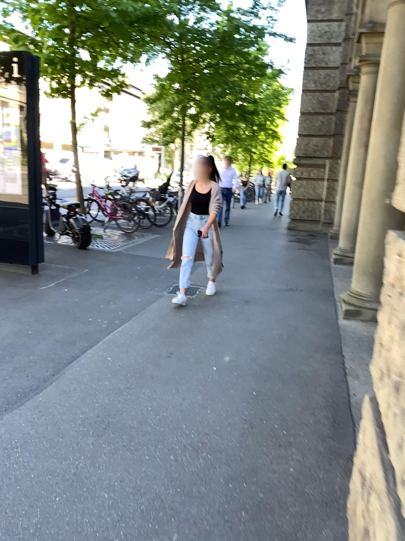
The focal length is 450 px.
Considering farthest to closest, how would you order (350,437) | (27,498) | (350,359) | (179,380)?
(350,359)
(179,380)
(350,437)
(27,498)

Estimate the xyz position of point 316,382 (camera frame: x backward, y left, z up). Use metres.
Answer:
(-3.11, -0.78, -0.78)

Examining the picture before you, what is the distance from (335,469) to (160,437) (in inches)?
35.2

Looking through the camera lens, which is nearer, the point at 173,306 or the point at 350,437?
the point at 350,437

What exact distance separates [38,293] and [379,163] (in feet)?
12.1

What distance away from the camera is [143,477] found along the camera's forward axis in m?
2.07

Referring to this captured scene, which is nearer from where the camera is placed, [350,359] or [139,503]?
[139,503]

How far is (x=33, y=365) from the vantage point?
10.3 feet

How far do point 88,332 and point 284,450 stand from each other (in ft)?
6.87

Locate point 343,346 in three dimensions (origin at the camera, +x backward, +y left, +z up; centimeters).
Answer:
(-378, -117, -65)

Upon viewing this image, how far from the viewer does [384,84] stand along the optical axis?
4227mm

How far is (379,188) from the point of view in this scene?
428 centimetres

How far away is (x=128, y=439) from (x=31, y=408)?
25.8 inches

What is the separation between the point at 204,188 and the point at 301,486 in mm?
3314

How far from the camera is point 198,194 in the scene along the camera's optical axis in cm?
482

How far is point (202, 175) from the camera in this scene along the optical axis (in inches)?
187

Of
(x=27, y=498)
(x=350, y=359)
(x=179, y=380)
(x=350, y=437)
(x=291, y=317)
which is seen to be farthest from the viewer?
(x=291, y=317)

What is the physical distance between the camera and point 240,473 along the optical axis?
84.3 inches

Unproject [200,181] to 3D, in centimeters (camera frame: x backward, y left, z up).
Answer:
(-477, 3, 92)

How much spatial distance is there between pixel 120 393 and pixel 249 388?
83 cm

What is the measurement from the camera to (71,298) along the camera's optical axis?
15.6 ft

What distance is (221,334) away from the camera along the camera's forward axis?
403cm
